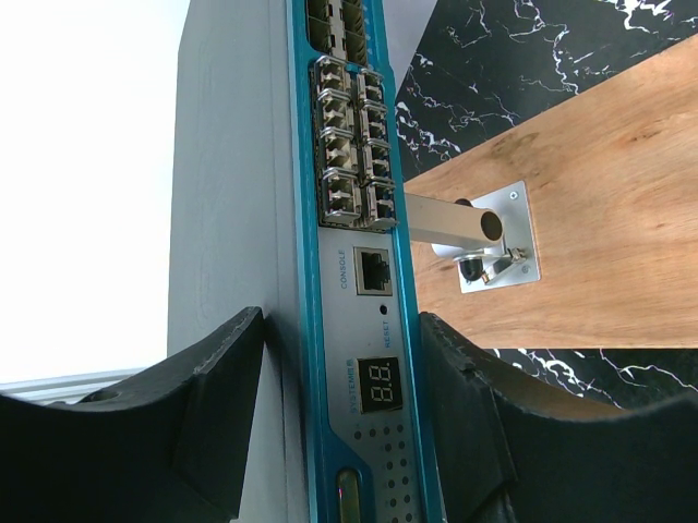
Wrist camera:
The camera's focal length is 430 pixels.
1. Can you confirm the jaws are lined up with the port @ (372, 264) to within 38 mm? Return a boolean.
true
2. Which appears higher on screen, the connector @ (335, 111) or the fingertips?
the connector @ (335, 111)
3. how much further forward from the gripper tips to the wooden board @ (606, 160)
about 214 mm
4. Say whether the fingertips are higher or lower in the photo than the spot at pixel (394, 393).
higher
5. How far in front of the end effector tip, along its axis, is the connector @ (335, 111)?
about 35 mm
